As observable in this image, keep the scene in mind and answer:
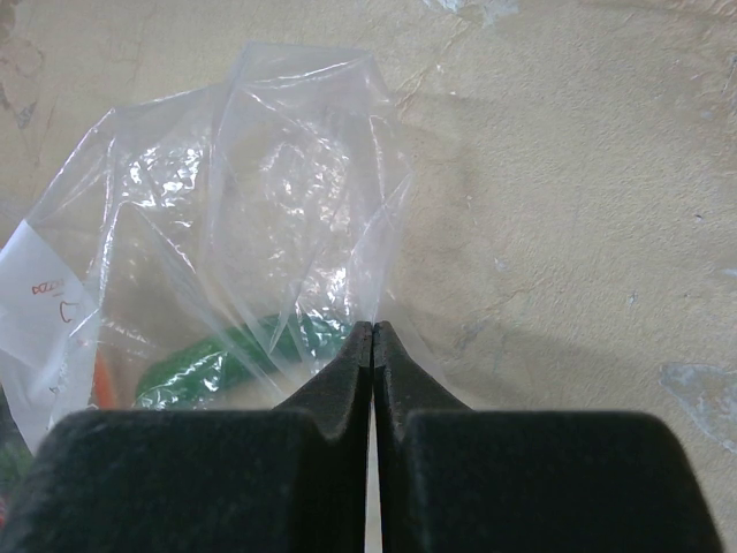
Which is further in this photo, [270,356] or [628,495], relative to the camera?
[270,356]

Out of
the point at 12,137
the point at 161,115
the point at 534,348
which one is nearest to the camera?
the point at 534,348

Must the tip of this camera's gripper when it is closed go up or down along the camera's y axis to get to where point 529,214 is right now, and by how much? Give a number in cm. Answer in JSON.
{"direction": "up", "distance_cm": 4.1}

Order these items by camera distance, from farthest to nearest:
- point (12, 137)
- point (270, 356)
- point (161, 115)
1. point (12, 137)
2. point (161, 115)
3. point (270, 356)

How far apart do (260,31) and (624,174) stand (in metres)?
0.174

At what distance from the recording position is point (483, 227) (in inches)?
6.82

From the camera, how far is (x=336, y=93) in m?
0.200

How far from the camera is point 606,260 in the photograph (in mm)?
154

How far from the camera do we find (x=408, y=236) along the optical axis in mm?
188

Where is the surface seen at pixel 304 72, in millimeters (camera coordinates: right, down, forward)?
(-33, -96, 206)

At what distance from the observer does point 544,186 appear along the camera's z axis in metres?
0.162

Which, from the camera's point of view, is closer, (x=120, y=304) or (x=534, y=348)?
(x=534, y=348)

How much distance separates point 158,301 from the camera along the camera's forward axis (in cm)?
25.7

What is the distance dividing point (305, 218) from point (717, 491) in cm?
18.6

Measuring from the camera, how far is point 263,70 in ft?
0.709

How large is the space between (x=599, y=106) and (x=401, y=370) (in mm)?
118

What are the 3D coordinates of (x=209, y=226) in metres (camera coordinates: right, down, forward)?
(-0.089, -0.030, 0.240)

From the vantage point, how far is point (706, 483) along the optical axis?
0.146 metres

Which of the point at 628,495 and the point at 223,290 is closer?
the point at 628,495

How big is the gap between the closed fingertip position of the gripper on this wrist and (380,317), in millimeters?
46

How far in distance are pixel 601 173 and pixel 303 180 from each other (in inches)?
4.97

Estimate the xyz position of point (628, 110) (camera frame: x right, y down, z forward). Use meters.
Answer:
(0.083, -0.057, 0.148)

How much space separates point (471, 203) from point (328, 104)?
0.267 ft

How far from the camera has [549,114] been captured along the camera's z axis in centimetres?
15.9

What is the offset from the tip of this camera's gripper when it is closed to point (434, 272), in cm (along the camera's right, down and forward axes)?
(2.5, -2.0, 3.4)

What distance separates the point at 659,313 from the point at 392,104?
0.417ft

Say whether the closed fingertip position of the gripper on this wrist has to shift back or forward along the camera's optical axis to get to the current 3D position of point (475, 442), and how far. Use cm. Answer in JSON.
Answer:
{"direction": "back", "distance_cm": 11.7}
